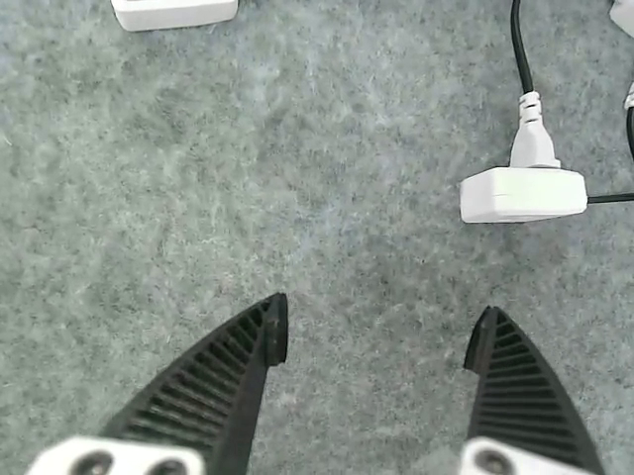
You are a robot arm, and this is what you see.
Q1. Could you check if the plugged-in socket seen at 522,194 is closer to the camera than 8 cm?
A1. No.

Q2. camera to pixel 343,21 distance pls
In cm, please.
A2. 21.0 cm.

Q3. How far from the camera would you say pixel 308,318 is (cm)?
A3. 20.4 cm.

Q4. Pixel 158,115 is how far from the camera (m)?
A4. 0.194 m.

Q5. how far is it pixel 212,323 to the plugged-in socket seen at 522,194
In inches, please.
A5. 5.7 in.

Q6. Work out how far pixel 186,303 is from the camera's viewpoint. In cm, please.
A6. 19.4 cm.

